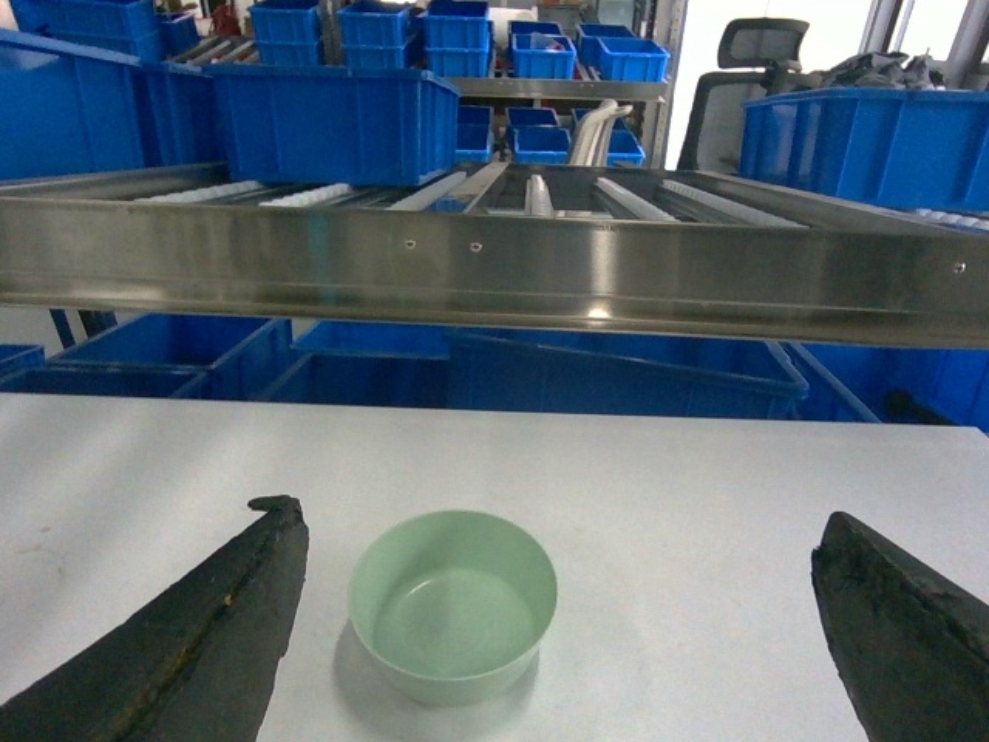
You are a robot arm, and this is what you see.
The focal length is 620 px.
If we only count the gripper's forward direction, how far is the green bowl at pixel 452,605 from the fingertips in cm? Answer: Roughly 19.3 cm
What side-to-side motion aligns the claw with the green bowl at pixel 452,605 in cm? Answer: Left: 4.6 cm
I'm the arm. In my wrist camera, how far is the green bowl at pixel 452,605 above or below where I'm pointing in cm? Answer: Down: 24.8 cm
